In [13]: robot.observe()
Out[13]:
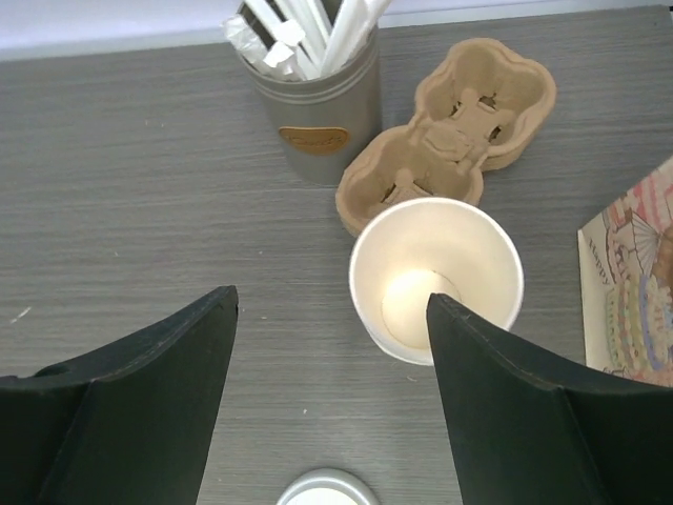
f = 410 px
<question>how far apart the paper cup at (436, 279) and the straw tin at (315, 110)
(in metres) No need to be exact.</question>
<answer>0.15 m</answer>
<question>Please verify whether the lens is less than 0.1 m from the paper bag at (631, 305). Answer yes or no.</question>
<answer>No</answer>
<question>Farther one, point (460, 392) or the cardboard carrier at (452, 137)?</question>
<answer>The cardboard carrier at (452, 137)</answer>
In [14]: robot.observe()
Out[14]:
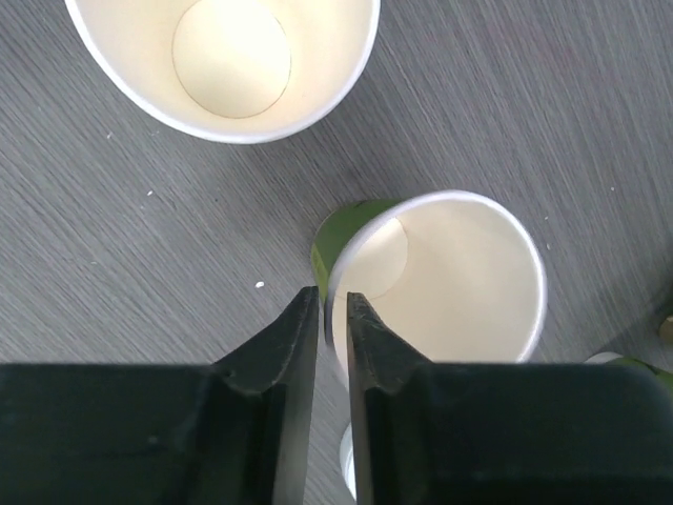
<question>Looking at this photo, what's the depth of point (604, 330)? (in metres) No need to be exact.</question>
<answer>0.33 m</answer>
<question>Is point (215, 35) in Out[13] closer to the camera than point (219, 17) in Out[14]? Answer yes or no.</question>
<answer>No</answer>
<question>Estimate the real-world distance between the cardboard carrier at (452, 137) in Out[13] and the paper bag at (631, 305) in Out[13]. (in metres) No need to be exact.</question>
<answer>0.18 m</answer>
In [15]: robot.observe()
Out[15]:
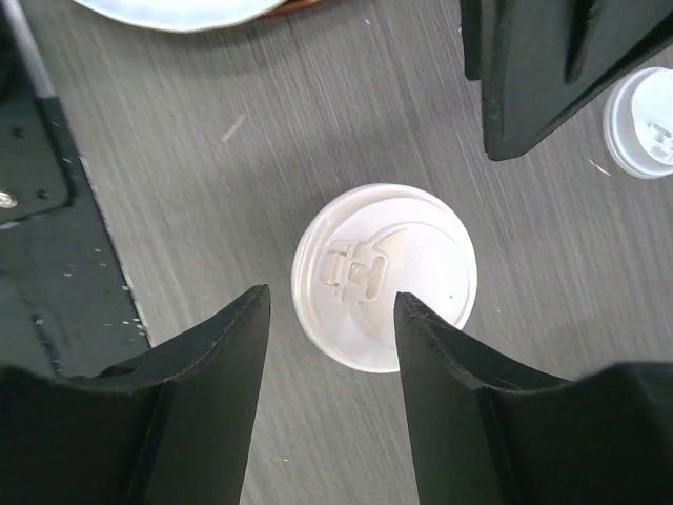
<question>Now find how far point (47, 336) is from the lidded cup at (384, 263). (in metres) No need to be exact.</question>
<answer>0.23 m</answer>
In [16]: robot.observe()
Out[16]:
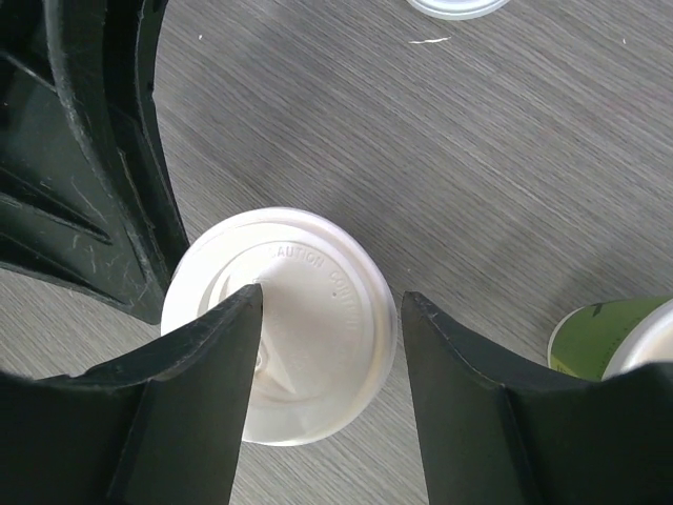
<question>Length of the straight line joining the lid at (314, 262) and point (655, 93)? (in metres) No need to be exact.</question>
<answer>0.23 m</answer>
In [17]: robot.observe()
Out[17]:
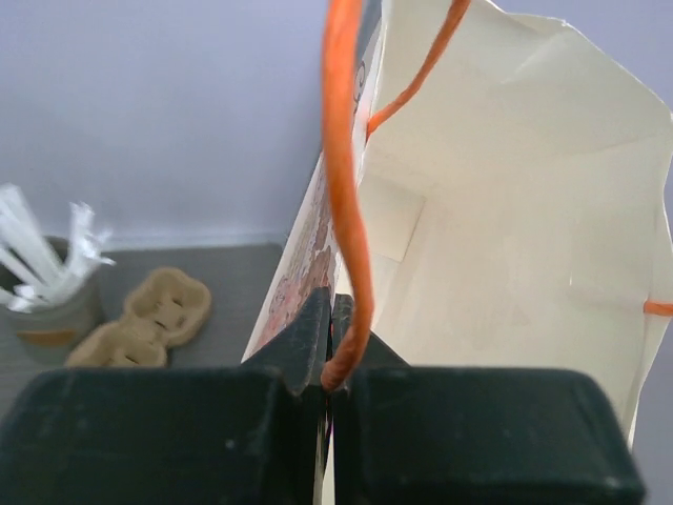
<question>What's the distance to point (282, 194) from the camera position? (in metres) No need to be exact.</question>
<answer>0.77 m</answer>
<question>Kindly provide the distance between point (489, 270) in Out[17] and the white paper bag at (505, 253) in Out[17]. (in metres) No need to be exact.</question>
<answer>0.02 m</answer>
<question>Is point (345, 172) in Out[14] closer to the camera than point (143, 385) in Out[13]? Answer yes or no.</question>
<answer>No</answer>
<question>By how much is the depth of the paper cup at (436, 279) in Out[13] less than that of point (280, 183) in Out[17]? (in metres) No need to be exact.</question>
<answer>0.47 m</answer>
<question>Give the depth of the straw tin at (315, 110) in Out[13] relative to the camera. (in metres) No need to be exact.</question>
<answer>0.30 m</answer>
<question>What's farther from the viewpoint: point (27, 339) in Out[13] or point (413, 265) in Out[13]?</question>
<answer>Point (27, 339) in Out[13]</answer>
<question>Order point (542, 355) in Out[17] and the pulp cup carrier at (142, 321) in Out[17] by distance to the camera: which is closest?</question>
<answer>Point (542, 355) in Out[17]</answer>
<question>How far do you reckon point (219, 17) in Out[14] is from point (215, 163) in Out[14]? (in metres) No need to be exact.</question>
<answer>0.07 m</answer>
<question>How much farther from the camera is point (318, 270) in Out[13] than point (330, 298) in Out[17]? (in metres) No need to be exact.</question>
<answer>0.26 m</answer>
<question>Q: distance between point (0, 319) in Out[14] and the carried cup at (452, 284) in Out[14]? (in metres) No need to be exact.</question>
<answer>0.24 m</answer>
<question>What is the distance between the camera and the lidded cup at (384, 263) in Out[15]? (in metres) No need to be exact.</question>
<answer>0.18 m</answer>
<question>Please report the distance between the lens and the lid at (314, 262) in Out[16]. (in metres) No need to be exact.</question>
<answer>0.14 m</answer>
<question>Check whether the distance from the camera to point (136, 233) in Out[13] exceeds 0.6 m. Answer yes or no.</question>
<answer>No</answer>
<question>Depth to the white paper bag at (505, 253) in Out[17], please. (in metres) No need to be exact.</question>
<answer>0.35 m</answer>
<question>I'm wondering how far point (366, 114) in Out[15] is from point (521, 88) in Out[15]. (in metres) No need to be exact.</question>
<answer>0.19 m</answer>
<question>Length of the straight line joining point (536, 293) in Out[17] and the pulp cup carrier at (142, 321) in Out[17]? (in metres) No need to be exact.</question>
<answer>0.50 m</answer>
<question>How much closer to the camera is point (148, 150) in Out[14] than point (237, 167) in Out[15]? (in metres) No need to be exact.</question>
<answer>0.07 m</answer>
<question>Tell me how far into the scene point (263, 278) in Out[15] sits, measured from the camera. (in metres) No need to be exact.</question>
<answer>0.29 m</answer>
